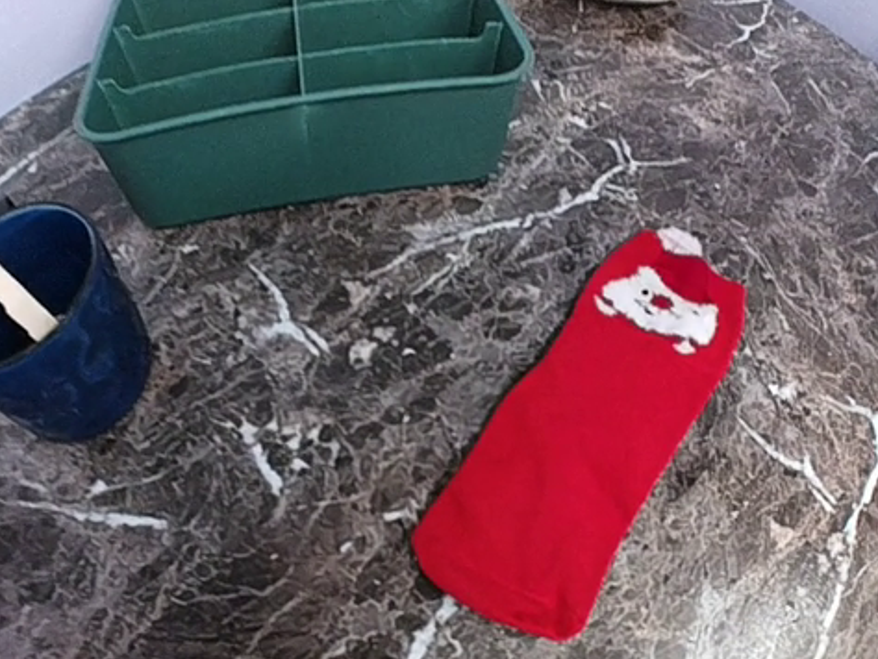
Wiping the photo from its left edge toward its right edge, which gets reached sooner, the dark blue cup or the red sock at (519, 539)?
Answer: The dark blue cup
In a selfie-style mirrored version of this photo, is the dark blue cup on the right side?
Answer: Yes
